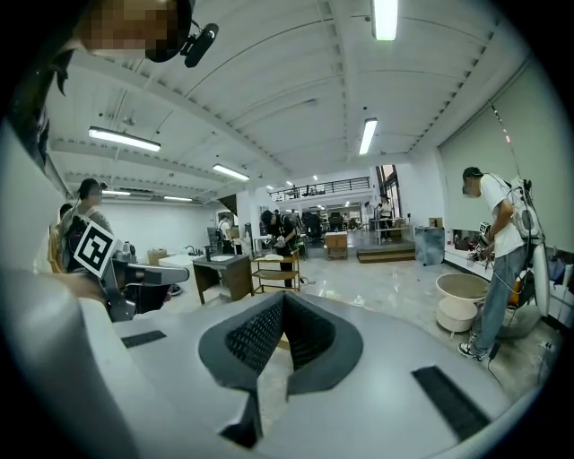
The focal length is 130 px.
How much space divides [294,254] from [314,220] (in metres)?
2.91

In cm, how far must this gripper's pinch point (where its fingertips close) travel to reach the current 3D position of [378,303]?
199.7

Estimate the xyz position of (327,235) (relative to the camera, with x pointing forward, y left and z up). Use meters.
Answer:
(3.564, -1.112, -0.162)

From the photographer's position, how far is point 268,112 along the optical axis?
65.68 inches

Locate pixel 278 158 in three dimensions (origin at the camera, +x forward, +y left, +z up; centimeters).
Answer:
(319.1, 19.6, 178.5)

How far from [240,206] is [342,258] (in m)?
3.99

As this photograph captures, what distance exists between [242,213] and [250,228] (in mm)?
682

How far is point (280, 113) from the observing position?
1715mm

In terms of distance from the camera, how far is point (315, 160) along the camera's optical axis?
3.42 meters

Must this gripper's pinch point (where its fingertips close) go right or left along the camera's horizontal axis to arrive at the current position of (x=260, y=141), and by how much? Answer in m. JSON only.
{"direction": "left", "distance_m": 0.501}

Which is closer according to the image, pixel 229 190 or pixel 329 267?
pixel 329 267

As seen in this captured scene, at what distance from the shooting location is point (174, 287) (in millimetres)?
2186

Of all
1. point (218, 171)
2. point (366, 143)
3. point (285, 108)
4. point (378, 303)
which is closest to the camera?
point (378, 303)

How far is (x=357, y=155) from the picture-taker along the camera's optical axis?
307.8cm

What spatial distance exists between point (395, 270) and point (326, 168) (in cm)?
318.7

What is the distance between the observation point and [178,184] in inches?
150.08

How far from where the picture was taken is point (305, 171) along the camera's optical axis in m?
4.00

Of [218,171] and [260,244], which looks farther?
[260,244]

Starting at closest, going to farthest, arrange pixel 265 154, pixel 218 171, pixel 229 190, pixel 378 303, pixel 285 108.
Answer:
pixel 378 303 → pixel 285 108 → pixel 265 154 → pixel 218 171 → pixel 229 190

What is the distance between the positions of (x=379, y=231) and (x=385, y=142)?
2.36 metres

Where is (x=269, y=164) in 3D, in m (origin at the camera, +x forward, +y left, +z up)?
(3.143, 0.411, 1.589)

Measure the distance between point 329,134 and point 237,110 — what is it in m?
1.74

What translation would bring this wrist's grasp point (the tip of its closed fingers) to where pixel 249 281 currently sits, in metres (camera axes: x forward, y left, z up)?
(1.725, 0.511, -0.695)

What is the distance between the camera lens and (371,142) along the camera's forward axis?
8.190 ft

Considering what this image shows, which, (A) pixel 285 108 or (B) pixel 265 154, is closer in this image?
(A) pixel 285 108

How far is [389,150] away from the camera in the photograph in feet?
8.86

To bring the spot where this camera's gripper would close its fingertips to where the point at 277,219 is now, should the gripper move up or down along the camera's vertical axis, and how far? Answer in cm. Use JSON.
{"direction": "up", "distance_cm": 20.0}
